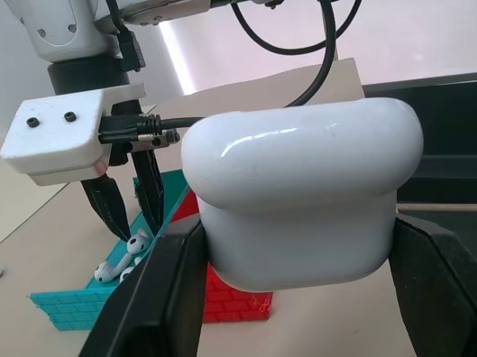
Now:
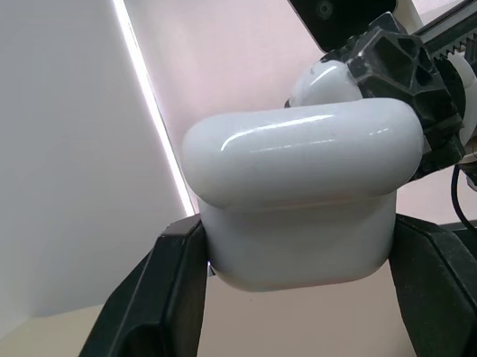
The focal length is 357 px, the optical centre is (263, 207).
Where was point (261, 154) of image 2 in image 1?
moved
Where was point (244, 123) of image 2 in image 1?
moved
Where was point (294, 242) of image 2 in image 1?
moved
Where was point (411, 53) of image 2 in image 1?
moved
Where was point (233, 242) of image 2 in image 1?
moved
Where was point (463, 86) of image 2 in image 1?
out of view
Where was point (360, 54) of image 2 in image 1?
moved
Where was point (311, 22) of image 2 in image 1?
out of view
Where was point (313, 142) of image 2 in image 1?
moved
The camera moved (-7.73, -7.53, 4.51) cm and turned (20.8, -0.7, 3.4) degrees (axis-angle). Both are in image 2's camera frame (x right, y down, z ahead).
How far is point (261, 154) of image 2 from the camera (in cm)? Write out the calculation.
Match in image 1: it moved, so can't triangulate
Depth by eye ≈ 7.0 cm
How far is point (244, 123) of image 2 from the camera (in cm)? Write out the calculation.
Match in image 1: it moved, so can't triangulate
Depth by eye ≈ 7.3 cm
